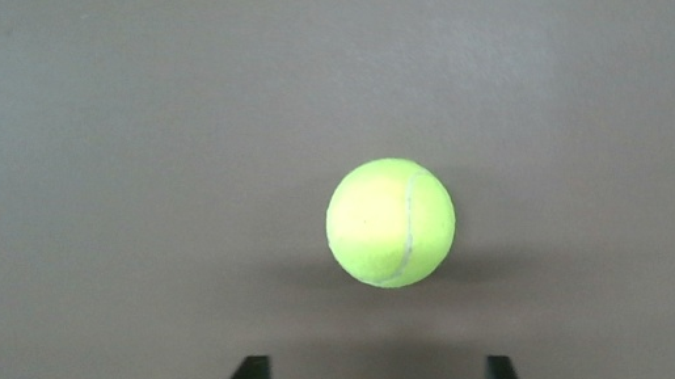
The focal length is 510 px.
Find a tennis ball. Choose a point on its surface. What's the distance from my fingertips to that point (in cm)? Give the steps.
Where the fingertips would meet: pixel (377, 376), depth ~ 16.4 cm
Tennis ball: pixel (392, 210), depth ~ 24.1 cm
Ahead = object depth - fingertip depth = 24.1 - 16.4 = 7.7 cm
Right of the fingertips ~ 0.3 cm
Down from the fingertips ~ -5.0 cm
Distance = sqrt(ahead**2 + right**2 + down**2) = sqrt(7.7**2 + 0.3**2 + (-5.0)**2) = 9.2 cm
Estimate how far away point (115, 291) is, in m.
0.303
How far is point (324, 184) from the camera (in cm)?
29.5
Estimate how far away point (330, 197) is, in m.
0.295
